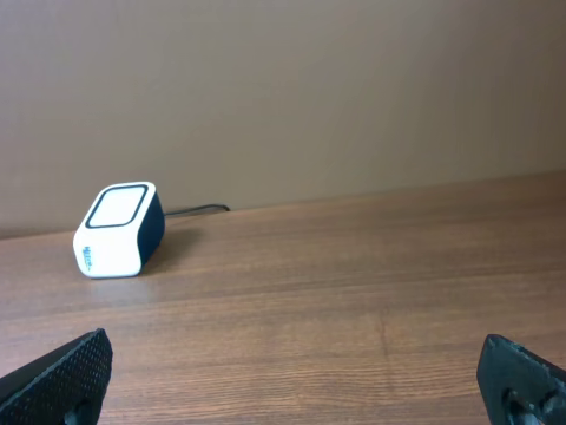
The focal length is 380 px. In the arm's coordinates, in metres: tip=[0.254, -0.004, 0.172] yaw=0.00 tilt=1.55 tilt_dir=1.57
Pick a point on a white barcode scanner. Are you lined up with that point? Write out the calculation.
White barcode scanner: pixel (122, 229)
Going straight down, the gripper lands: below the image
Gap right in the image ≈ -0.239 m
Gap up in the image ≈ 0.352 m
Image right, in the arm's axes = (cos(yaw), sin(yaw)) = (cos(0.00), sin(0.00)) = (1.000, 0.000)
Image up, in the arm's axes = (-sin(yaw), cos(yaw)) = (0.000, 1.000)
Move = gap right · image right + gap up · image up = -0.239 · (1.000, 0.000) + 0.352 · (0.000, 1.000) = (-0.239, 0.352) m
Goal = tip + move = (0.254, -0.004) + (-0.239, 0.352) = (0.015, 0.348) m
Distance to move = √((-0.239)² + 0.352²) = 0.425 m
Lined up (within 0.02 m)? 0.425 ≥ 0.02, so no
